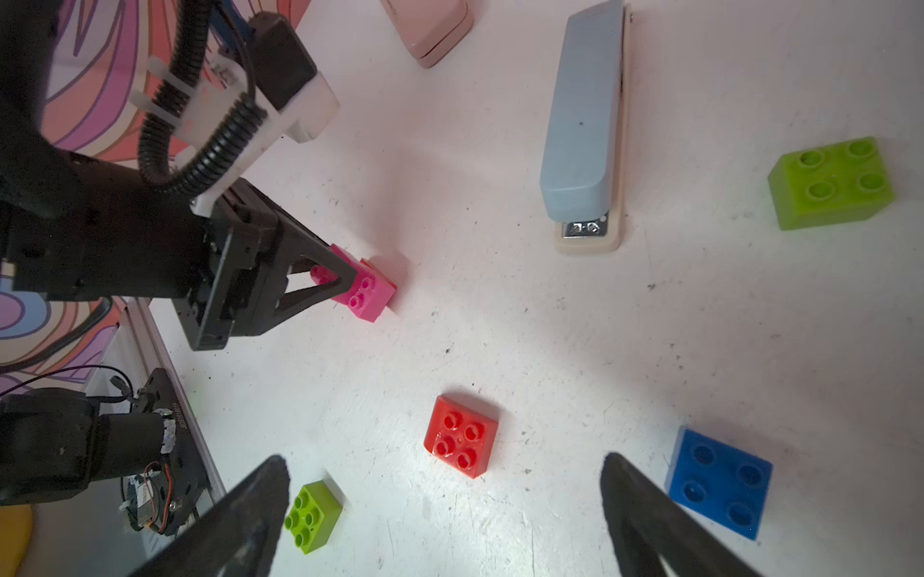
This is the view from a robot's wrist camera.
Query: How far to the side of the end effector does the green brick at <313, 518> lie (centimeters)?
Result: That's 10.3 centimeters left.
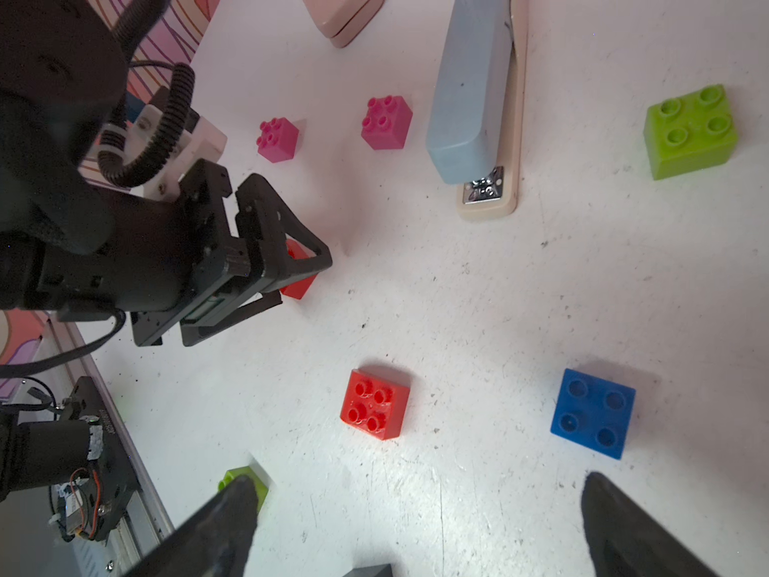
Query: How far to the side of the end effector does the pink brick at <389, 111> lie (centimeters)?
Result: That's 3.0 centimeters left.
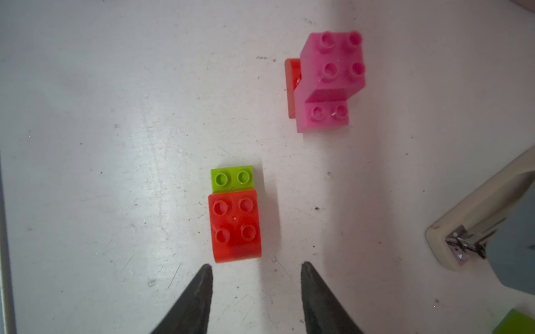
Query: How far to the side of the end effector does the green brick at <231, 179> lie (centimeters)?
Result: That's 2.2 centimeters left.
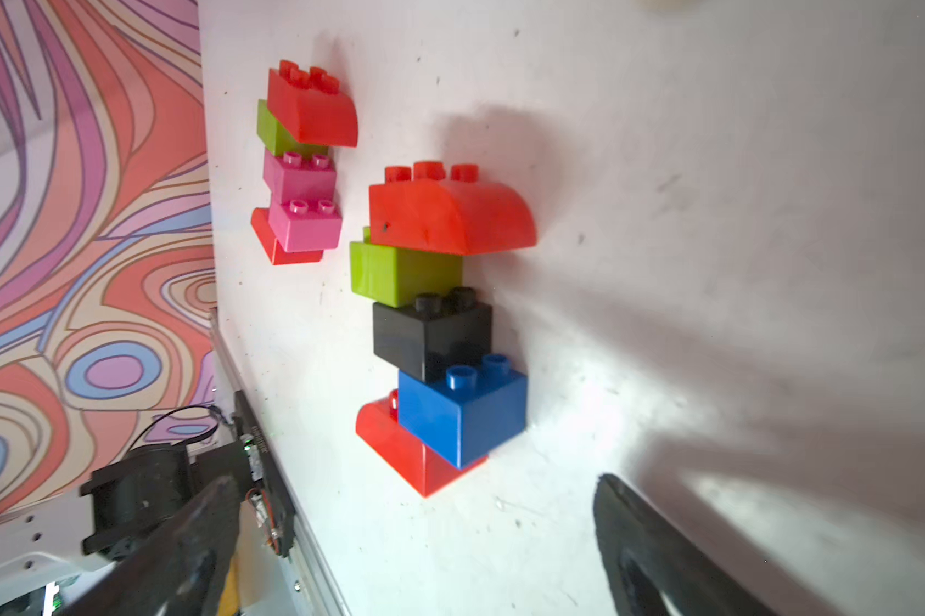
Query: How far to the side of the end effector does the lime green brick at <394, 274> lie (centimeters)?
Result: That's 1.0 centimeters left.
